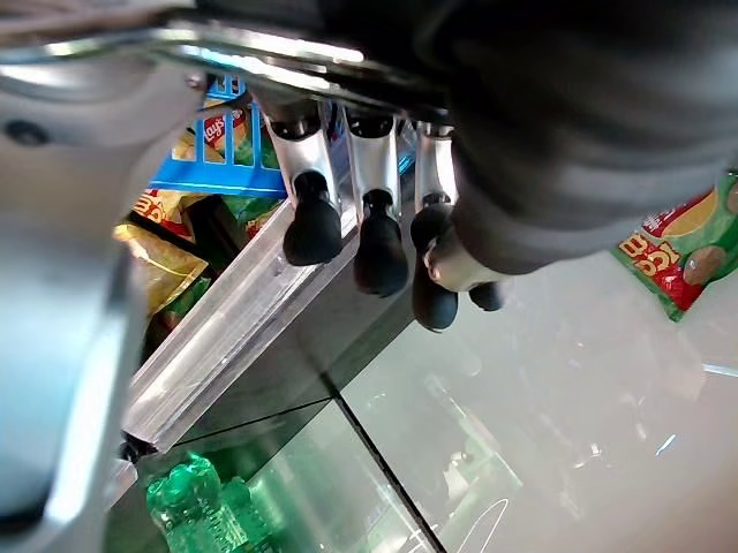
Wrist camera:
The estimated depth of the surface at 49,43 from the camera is 5 cm.
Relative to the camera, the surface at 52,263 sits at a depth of 6 cm.
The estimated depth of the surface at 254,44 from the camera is 6 cm.
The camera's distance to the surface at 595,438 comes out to 49 cm.
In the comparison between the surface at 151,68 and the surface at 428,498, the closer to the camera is the surface at 151,68.
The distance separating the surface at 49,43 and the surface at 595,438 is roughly 60 cm.
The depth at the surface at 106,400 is 6 cm.
